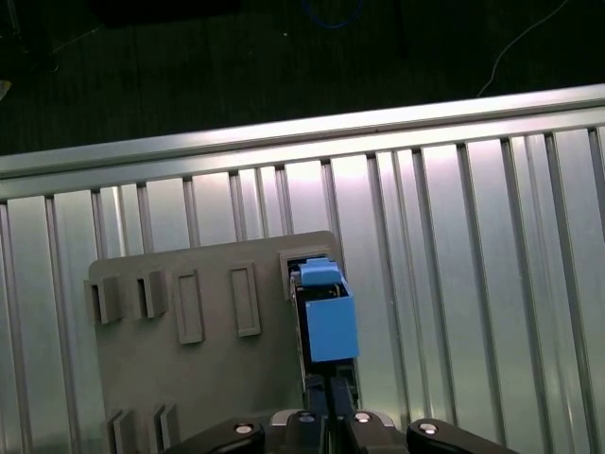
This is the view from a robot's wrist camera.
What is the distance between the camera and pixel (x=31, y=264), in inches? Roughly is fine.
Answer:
12in
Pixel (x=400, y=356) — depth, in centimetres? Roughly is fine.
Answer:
32cm
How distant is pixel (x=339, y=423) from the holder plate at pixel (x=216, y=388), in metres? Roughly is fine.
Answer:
0.21m
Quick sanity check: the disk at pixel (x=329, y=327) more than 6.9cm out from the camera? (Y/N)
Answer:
Y
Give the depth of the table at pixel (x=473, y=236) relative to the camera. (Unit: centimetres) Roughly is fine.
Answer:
32cm
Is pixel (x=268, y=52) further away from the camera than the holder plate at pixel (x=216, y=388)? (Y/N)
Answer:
Y
